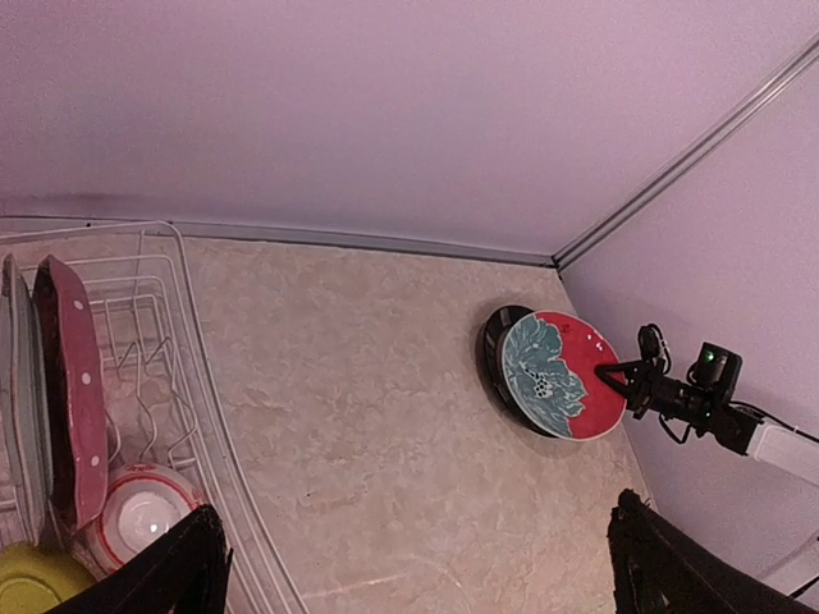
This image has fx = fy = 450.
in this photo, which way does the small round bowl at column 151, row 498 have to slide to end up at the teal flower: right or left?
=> right
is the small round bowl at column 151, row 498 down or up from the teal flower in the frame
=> down
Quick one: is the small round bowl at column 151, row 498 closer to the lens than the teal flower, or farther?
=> closer
